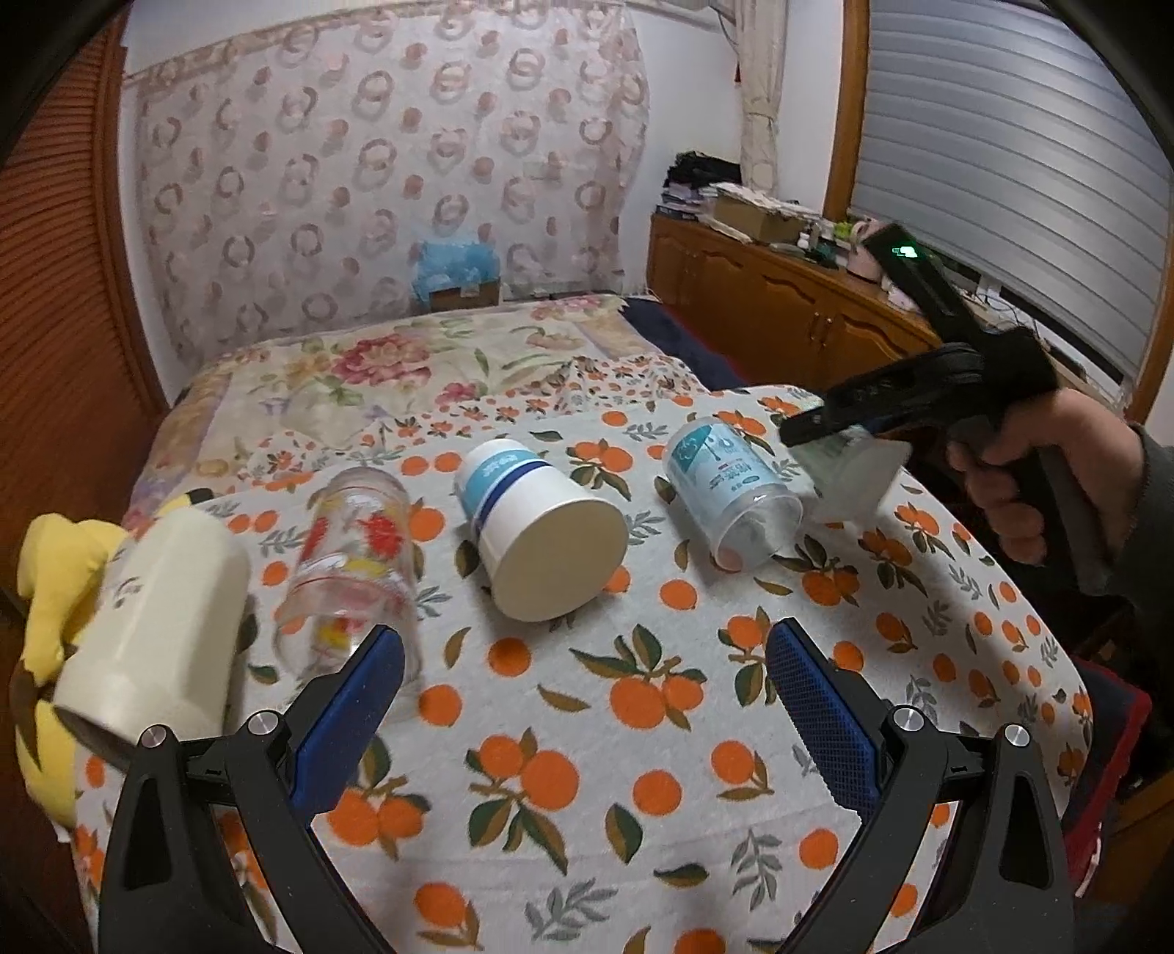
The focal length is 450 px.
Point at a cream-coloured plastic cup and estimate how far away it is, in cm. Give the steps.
Position in the image: (552, 541)
Opposite edges: (478, 545), (604, 499)
Size in pixels = sqrt((604 - 478)^2 + (545 - 499)^2) = 134 px
Real size: about 6.1 cm
Distance = focal length * real size / size in pixels = 450 * 6.1 / 134 = 20.5 cm
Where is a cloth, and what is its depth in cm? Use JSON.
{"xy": [682, 823], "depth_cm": 15.0}
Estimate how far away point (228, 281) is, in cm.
130.2
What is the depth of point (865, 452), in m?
0.229
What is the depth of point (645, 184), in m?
1.816
